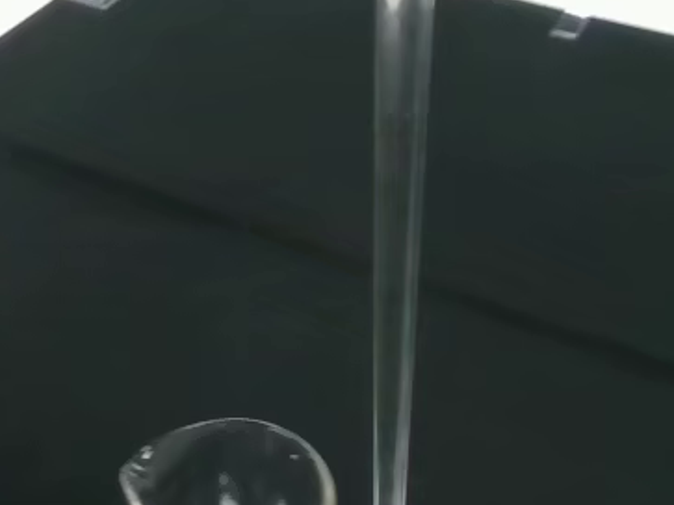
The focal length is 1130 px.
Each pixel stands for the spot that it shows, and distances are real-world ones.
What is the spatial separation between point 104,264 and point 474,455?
0.230 m

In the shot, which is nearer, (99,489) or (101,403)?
(99,489)

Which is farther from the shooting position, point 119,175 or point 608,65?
point 608,65

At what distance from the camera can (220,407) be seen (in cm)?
53.9

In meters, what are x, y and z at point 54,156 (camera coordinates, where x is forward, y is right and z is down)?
(0.698, -0.175, -0.060)

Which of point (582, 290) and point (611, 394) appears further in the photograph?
point (582, 290)

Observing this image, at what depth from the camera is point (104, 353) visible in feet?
1.849

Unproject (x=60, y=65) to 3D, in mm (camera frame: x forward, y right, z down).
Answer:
(785, -191, -129)

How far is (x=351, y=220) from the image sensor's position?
664 millimetres

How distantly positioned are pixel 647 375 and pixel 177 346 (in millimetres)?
235

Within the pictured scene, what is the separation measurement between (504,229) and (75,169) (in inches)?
10.22

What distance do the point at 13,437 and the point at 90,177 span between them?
0.697 feet

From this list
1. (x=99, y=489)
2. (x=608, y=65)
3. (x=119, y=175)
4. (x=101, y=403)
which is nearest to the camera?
(x=99, y=489)

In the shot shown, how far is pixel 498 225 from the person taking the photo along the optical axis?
669mm

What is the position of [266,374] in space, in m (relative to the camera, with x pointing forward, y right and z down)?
(0.560, -0.035, 0.061)

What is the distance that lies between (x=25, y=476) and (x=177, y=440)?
134mm

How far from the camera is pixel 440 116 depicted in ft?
2.491

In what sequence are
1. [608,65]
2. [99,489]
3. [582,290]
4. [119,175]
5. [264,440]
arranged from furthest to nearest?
[608,65], [119,175], [582,290], [99,489], [264,440]

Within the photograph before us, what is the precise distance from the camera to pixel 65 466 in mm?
504

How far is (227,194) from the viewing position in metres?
0.678

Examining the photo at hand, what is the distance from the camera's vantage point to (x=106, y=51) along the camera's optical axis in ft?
2.638

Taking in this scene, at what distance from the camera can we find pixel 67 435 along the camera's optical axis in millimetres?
519

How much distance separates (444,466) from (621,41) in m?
0.444
